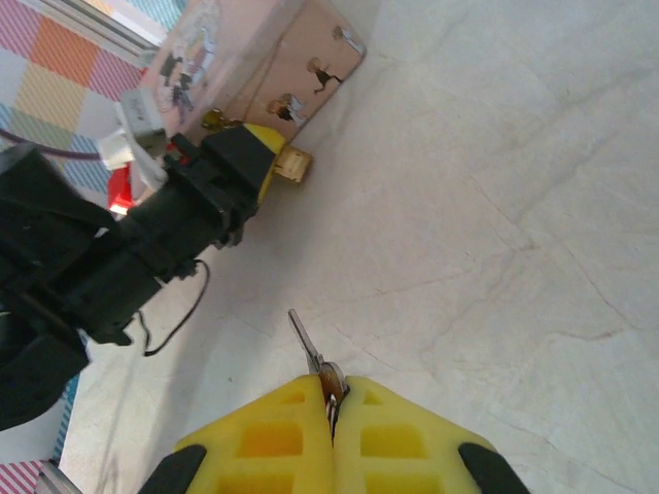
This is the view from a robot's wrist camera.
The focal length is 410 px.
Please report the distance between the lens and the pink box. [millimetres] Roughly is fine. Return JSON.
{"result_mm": 324}
